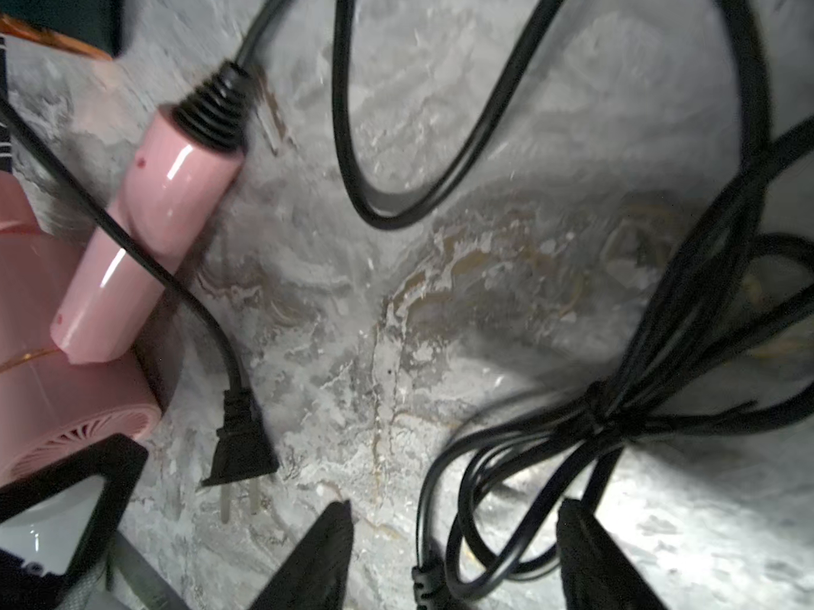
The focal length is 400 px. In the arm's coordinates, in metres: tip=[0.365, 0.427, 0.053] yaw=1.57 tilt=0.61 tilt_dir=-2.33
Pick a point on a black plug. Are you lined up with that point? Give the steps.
Black plug: at (245, 460)
Going straight down, the gripper lands at: (509, 465)
Gap right in the image ≈ -0.119 m
Gap up in the image ≈ -0.020 m
Image right, in the arm's axes = (cos(yaw), sin(yaw)) = (cos(1.57), sin(1.57)) = (0.001, 1.000)
Image up, in the arm's axes = (-sin(yaw), cos(yaw)) = (-1.000, 0.001)
Move = gap right × image right + gap up × image up = -0.119 × (0.001, 1.000) + (-0.020) × (-1.000, 0.001) = (0.020, -0.119) m
Goal = tip + move = (0.365, 0.427) + (0.020, -0.119) = (0.385, 0.308) m
Distance to move = √(0.020² + (-0.119)²) = 0.121 m
Lined up (within 0.02 m)? 0.121 ≥ 0.02, so no
